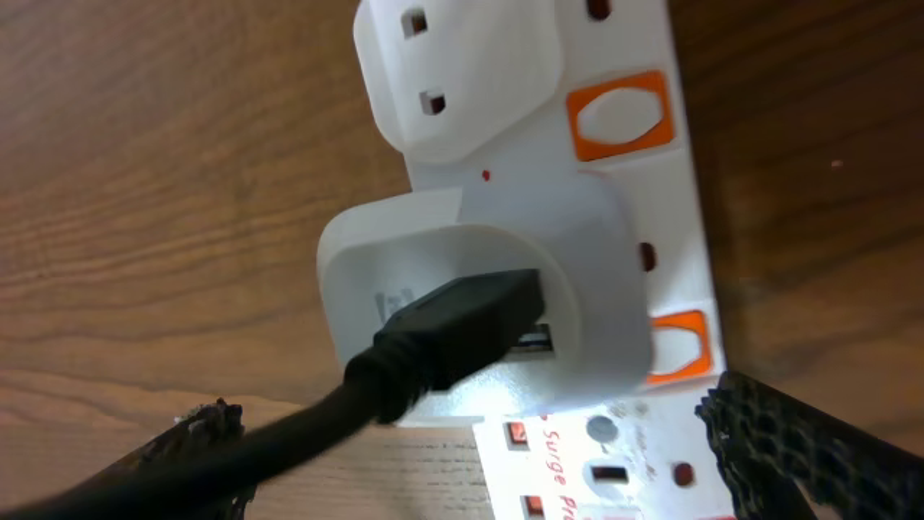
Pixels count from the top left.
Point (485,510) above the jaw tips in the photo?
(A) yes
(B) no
B
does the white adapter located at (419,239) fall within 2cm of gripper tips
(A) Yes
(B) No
B
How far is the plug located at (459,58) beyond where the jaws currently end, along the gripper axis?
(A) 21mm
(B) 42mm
B
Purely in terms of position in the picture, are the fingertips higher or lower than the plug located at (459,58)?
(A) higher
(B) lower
B
